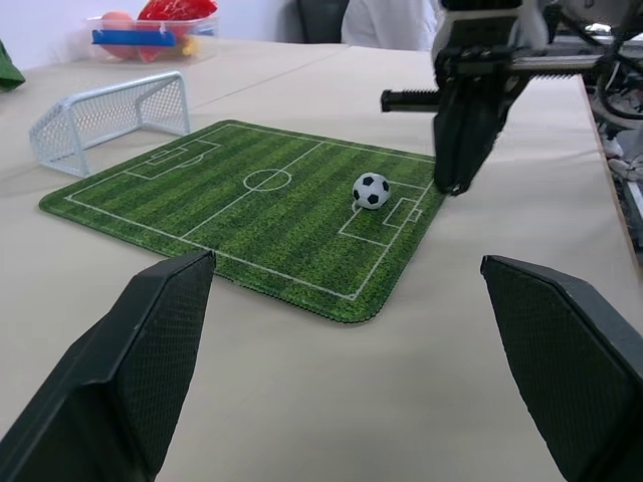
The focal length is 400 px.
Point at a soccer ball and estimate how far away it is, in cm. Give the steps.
Location: (372, 190)
Edge pixels: (353, 191), (389, 191)
Size in the image = 389 - 353 = 36 px
True size ≈ 2.2 cm
Distance = focal length × true size / size in the image = 400 × 2.2 / 36 = 24.4 cm
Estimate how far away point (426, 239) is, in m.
0.223
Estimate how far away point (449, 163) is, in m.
0.211
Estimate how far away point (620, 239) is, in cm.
22.3
